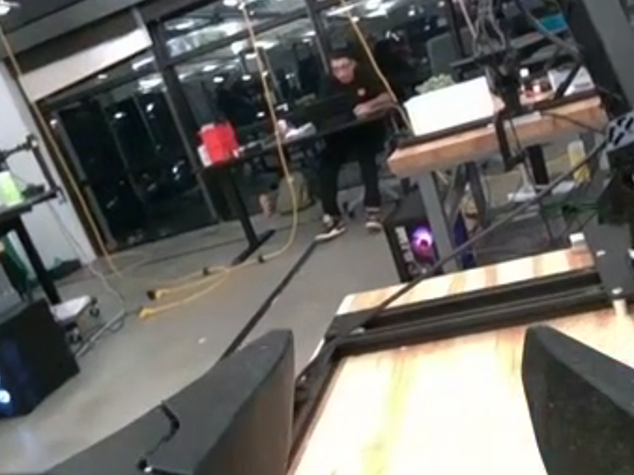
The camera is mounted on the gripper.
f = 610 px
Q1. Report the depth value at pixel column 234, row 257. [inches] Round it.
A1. The depth is 189 in.

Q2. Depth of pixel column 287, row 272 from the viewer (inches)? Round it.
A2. Maybe 163 in.

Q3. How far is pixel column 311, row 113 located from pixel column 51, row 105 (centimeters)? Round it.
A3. approx 277 cm

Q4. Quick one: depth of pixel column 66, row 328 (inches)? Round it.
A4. Somewhere near 163 in.

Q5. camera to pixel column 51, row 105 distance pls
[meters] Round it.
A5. About 5.48 m.

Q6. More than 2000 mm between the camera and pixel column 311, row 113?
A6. yes

